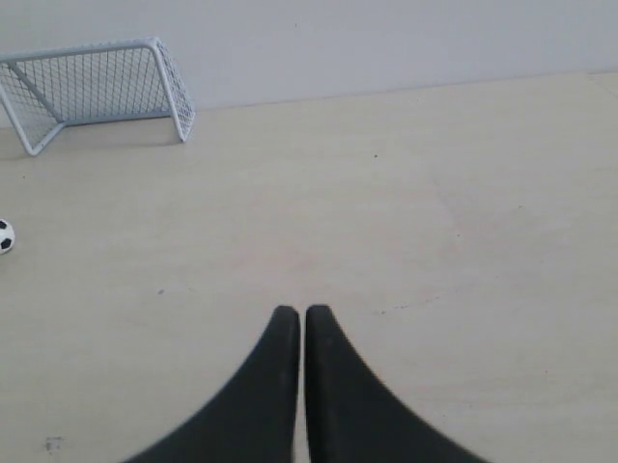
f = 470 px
What's the z-distance of the goal seen at (97,88) from the camera? Answer in m.
Answer: 0.640 meters
What's the z-distance of the spot at pixel (29,323) from the camera? Answer in m.
Answer: 0.381 meters
What's the z-distance of the spot at pixel (522,206) from the camera? Answer in m.
Answer: 0.434 meters
What's the z-distance of the spot at pixel (32,59) from the camera? Answer in m.
Answer: 0.536 meters
What's the z-distance of the spot at pixel (31,338) from the camera? Answer in m.
Answer: 0.369 meters
What's the z-distance of the spot at pixel (364,169) from the camera? Answer in m.
Answer: 0.511 meters
How far does the camera sit from the spot at pixel (205,216)? Answer in m.
Answer: 0.472 meters
